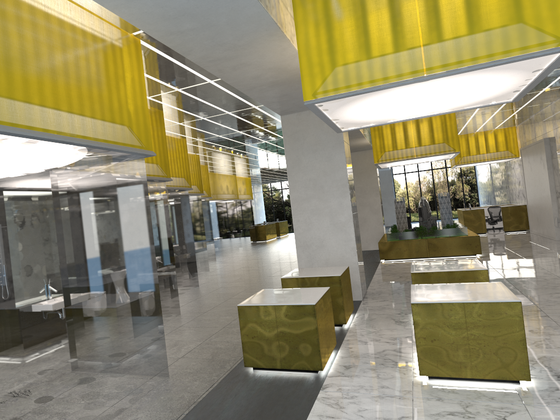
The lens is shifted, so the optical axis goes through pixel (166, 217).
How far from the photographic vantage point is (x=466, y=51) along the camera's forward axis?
226 inches

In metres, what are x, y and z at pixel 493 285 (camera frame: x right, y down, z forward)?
(5.03, 1.06, 7.18)

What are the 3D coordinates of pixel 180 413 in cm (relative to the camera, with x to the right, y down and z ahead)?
(19, 274, 650)

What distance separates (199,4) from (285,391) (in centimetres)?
552

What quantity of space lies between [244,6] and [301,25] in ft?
3.44

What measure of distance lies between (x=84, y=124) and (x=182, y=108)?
7401 millimetres

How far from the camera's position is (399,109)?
7.95 metres

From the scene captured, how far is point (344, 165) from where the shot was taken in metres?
12.7

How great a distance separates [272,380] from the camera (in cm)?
741

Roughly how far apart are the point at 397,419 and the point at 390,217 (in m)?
43.6

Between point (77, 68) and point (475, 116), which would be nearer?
point (77, 68)

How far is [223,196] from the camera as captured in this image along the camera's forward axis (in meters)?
35.0

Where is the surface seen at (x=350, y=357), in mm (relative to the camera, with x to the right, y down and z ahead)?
(3174, 2431, 8089)

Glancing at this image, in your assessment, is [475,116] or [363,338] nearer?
[363,338]

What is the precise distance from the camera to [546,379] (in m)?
6.30

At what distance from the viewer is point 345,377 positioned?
719 cm

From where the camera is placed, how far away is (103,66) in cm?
710

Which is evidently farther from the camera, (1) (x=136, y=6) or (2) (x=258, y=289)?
(2) (x=258, y=289)

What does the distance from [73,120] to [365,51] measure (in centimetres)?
404

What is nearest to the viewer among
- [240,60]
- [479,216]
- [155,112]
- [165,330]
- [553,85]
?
[240,60]

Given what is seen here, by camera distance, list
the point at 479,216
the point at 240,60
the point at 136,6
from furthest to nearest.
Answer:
the point at 479,216 → the point at 240,60 → the point at 136,6

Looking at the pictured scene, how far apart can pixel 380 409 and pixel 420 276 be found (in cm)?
421

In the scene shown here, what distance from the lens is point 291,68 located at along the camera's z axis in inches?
354
